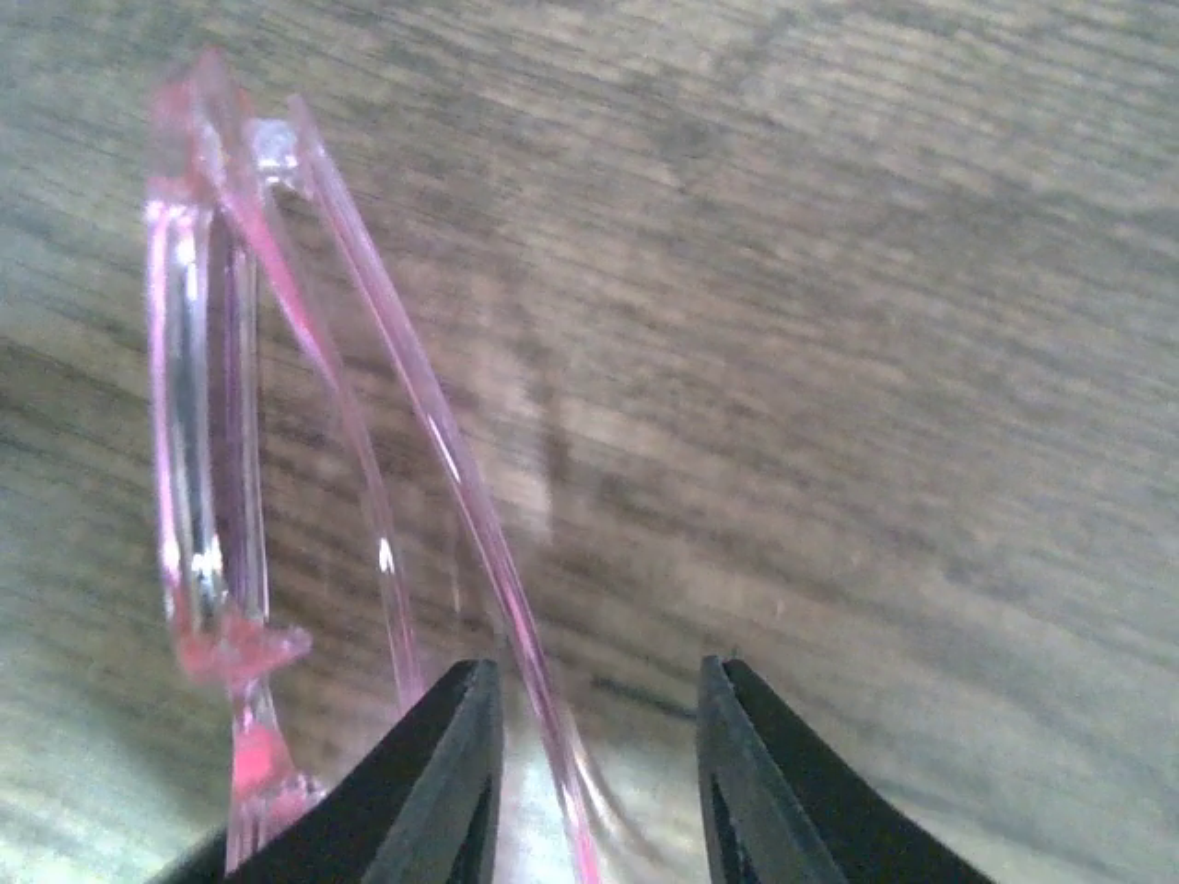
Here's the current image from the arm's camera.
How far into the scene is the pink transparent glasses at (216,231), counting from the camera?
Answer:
Looks like 104 mm.
